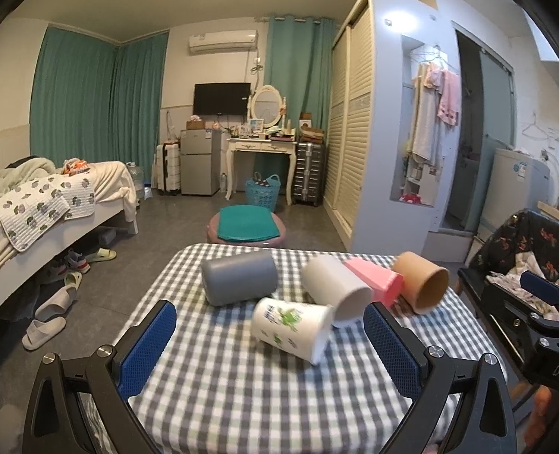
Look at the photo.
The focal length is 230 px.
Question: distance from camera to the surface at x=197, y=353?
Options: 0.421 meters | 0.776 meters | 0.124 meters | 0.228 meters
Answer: 0.228 meters

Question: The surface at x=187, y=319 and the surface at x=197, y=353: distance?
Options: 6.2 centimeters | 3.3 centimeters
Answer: 6.2 centimeters

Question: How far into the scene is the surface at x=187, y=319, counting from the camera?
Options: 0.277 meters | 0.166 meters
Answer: 0.277 meters

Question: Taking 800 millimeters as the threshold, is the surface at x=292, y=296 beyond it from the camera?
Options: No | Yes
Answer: No

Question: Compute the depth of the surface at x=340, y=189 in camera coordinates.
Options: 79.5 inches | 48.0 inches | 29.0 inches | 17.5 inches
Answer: 79.5 inches

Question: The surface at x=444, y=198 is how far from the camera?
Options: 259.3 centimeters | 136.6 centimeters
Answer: 136.6 centimeters

